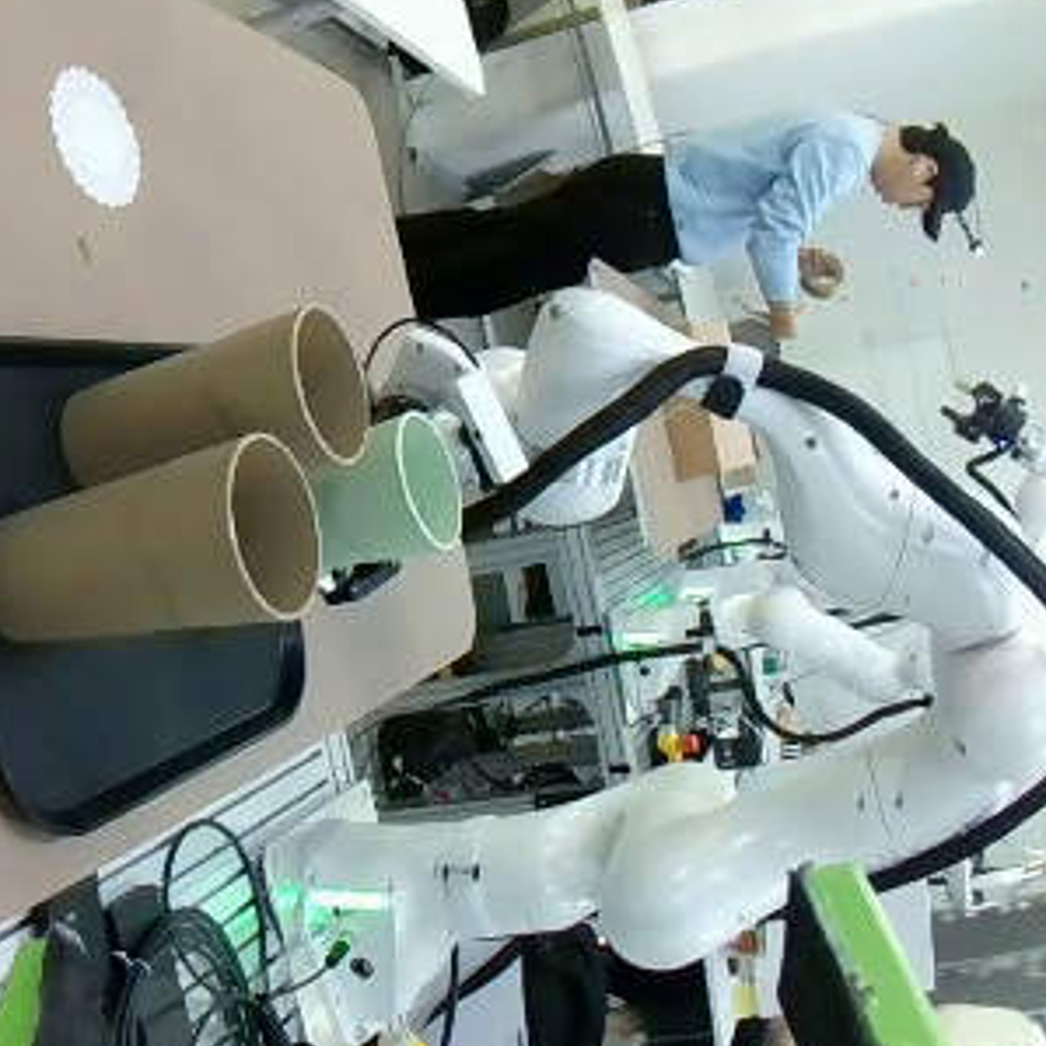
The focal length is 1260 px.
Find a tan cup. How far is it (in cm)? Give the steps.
Pixel: (197, 540)
Opposite edges: (128, 478), (165, 627)
Size in the image = √((165 − 128)² + (627 − 478)²) = 154 px
Real size ≈ 7.1 cm
Depth = focal length × real size ÷ size in the image = 1260 × 7.1 ÷ 154 = 58.1 cm
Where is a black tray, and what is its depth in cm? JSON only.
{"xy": [96, 729], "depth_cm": 68.1}
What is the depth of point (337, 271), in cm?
110.6
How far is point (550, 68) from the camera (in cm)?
385.9
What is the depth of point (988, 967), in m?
4.764
